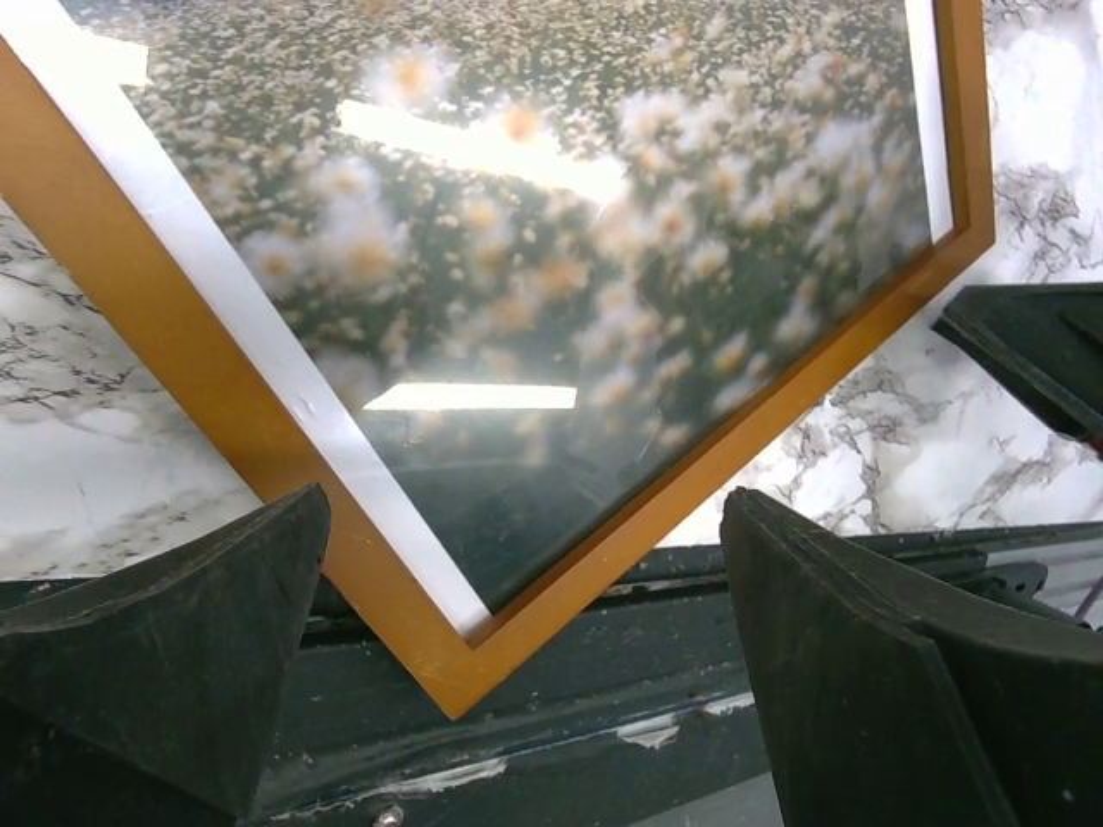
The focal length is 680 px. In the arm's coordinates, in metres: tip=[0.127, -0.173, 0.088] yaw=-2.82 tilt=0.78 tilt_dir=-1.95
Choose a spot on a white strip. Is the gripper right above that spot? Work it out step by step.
White strip: at (37, 30)
Where the gripper would land: (415, 426)
Offset right in the image ~ -0.075 m
Offset up in the image ~ 0.099 m
Image right, in the arm's axes = (cos(yaw), sin(yaw)) = (cos(-2.82), sin(-2.82)) = (-0.949, -0.316)
Image up, in the arm's axes = (-sin(yaw), cos(yaw)) = (0.316, -0.949)
Move = offset right * image right + offset up * image up = -0.075 * (-0.949, -0.316) + 0.099 * (0.316, -0.949) = (0.102, -0.070) m
New position = tip + move = (0.127, -0.173) + (0.102, -0.070) = (0.229, -0.243) m
Length of the move = sqrt(0.102**2 + (-0.070)**2) = 0.124 m
Lined up (within 0.02 m)? 0.124 >= 0.02, so no
